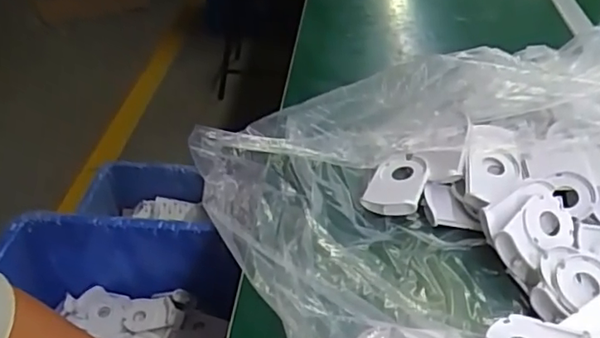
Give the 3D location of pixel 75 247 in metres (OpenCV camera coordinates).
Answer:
(-0.386, 0.135, 0.968)

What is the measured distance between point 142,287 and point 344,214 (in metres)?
0.574

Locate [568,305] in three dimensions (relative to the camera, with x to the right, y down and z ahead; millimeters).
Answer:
(219, 111, 459)

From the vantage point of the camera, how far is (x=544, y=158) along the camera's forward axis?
0.583m

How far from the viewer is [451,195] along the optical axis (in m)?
0.579

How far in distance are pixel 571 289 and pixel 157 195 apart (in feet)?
4.010

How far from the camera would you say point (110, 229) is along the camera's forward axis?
95.2cm

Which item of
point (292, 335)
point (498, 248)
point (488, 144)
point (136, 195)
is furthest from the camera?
point (136, 195)

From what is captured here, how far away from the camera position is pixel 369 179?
0.615 metres

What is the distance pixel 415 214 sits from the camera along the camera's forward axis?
578 millimetres

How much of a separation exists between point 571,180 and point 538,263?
4.37 inches

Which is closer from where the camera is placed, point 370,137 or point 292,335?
point 292,335

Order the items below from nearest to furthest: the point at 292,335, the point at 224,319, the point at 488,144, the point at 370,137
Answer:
the point at 292,335, the point at 488,144, the point at 370,137, the point at 224,319

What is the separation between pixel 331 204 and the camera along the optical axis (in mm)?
546

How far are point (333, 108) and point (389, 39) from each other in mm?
356

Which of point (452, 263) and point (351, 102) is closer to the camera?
point (452, 263)

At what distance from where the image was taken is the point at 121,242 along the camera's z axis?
96.3cm

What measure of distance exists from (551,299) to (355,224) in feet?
0.591

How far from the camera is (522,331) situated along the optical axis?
1.410ft

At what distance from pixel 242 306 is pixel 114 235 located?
1.799ft

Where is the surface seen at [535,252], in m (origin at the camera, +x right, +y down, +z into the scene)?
(0.209, 0.074, 0.500)

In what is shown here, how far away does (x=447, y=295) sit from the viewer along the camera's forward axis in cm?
49.9
